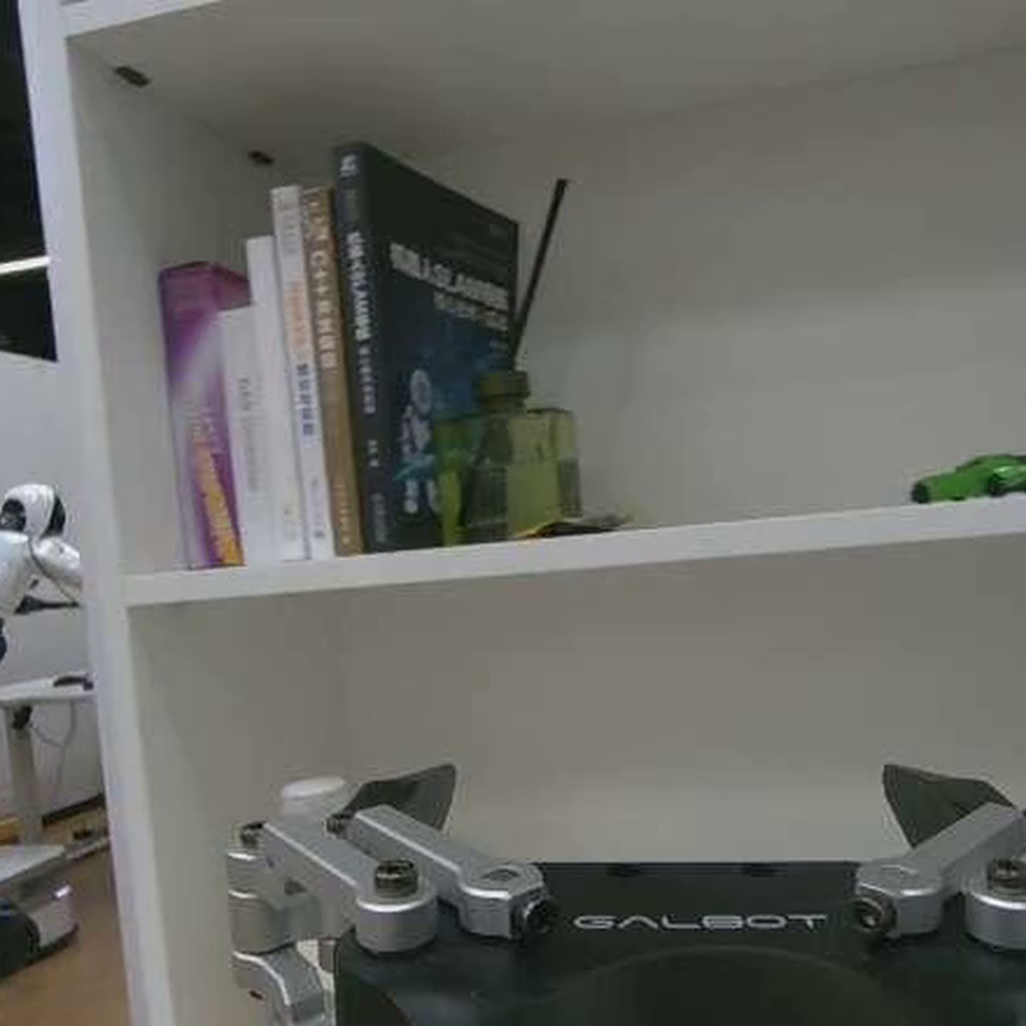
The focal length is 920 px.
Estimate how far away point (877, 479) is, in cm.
69.1
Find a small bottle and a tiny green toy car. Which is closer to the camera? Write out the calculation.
Small bottle: at (509, 455), depth ≈ 62.1 cm
Tiny green toy car: at (989, 476), depth ≈ 49.5 cm
Compare the depths: 49.5 < 62.1
Closer: tiny green toy car
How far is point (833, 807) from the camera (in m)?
0.712
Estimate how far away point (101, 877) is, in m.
3.250
